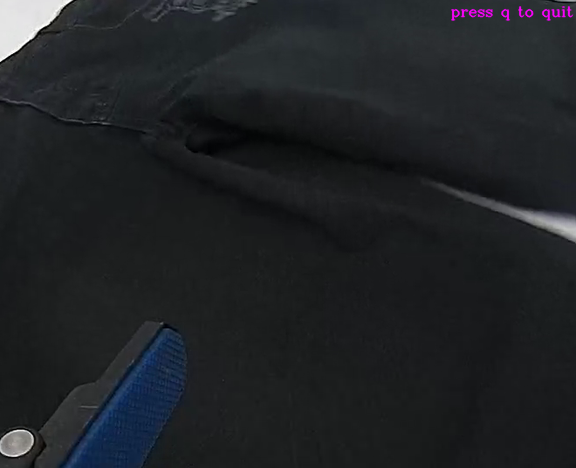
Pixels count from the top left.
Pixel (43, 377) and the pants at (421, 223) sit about 19.6 centimetres from each other.
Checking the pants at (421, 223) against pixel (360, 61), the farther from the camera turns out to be pixel (360, 61).
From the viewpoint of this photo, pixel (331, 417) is 19.6 centimetres away.
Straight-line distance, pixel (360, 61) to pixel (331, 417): 22.5 centimetres.
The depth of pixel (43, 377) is 23.8 centimetres.
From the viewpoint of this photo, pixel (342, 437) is 19.0 centimetres away.
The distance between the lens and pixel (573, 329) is 18.9 centimetres.
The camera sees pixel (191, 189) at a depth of 28.6 centimetres.
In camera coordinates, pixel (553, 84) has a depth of 27.4 centimetres.
